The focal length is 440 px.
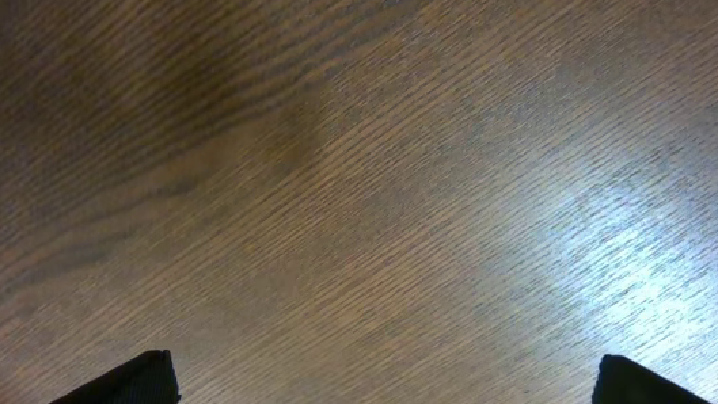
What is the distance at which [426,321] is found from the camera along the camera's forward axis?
0.652ft

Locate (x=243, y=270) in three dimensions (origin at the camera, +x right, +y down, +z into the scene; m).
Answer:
(-0.050, 0.030, 0.195)

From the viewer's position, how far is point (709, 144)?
176 mm

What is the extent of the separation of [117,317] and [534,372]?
19.5cm

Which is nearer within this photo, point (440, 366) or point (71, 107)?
point (71, 107)

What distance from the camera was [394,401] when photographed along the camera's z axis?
8.24 inches

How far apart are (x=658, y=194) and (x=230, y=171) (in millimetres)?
182

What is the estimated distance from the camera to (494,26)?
16.8 centimetres

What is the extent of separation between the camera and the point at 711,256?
0.617ft

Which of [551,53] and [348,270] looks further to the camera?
[348,270]

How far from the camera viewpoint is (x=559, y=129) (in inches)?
6.96

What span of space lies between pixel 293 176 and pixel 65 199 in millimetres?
96

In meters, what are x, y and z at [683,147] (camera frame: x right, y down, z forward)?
(0.136, -0.023, 0.177)

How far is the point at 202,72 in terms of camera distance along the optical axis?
0.175 metres

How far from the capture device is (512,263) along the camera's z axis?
0.191m

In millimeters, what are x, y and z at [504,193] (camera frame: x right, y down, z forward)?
(62, -4, 184)

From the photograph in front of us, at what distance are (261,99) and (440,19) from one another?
7.6cm

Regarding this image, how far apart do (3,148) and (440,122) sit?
17.7cm

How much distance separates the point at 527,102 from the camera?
174 mm

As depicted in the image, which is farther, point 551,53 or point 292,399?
point 292,399

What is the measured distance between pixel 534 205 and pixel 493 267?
0.032m
